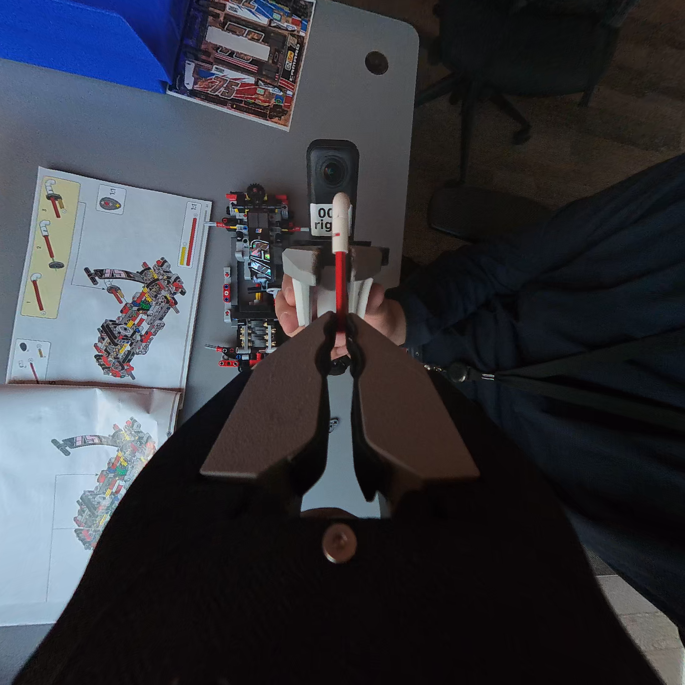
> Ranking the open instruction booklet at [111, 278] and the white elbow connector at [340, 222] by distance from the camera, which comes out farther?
open instruction booklet
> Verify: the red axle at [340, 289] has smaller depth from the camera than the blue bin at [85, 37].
yes
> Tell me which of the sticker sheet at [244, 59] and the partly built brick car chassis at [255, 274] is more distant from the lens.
sticker sheet
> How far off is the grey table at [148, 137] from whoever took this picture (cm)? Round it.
37
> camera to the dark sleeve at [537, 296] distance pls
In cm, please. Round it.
35
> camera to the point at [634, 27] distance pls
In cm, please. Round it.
137
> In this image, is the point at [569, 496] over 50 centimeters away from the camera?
no
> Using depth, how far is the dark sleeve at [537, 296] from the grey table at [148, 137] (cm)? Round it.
53
